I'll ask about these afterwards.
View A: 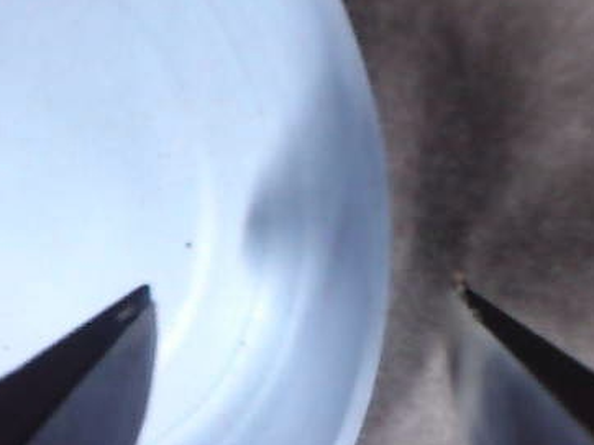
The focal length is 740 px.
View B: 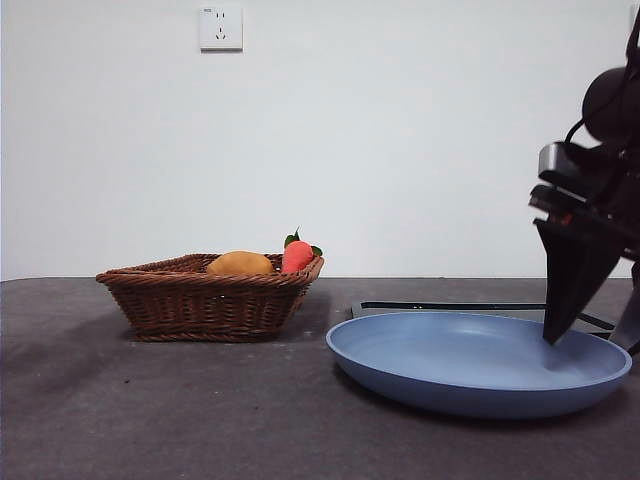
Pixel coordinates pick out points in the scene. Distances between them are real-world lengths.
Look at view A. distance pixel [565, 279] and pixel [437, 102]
4 centimetres

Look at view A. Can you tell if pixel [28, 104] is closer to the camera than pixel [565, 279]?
nope

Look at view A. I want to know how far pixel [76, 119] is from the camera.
16 centimetres

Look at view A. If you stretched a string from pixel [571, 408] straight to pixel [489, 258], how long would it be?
5 centimetres

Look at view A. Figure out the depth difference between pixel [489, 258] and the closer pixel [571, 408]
5 centimetres

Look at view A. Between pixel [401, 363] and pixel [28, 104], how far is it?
10 centimetres

